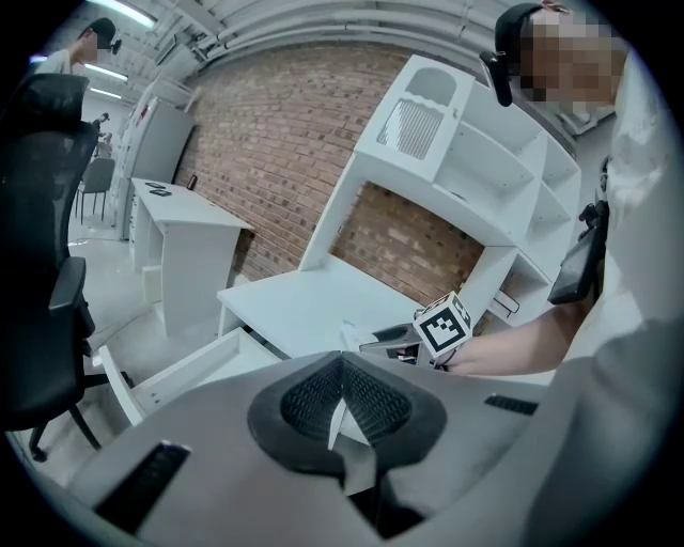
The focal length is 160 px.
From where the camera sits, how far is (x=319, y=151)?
2.771 ft

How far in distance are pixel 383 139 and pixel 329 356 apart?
670 millimetres

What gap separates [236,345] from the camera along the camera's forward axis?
0.39m

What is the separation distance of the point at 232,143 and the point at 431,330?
1737mm

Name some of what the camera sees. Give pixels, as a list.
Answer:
- drawer (176, 369)

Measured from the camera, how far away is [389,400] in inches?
2.38

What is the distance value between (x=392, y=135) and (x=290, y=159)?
0.71 meters

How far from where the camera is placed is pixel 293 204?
0.94 meters

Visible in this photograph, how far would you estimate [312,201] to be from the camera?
90.3 centimetres

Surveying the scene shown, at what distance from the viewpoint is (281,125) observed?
2.853ft

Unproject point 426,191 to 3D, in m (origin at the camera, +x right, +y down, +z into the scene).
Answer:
(0.329, -0.303, 0.531)

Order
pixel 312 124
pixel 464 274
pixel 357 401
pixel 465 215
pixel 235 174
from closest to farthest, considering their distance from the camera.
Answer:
pixel 357 401, pixel 465 215, pixel 464 274, pixel 312 124, pixel 235 174

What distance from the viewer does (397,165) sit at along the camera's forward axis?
1.559 feet

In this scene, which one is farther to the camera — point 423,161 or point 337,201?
point 337,201

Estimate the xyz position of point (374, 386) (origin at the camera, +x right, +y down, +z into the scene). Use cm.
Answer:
(1.7, 5.7, 7.0)

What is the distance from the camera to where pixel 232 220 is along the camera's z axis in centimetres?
91.5

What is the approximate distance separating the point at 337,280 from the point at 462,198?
2.126ft

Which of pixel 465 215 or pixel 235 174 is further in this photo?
pixel 235 174
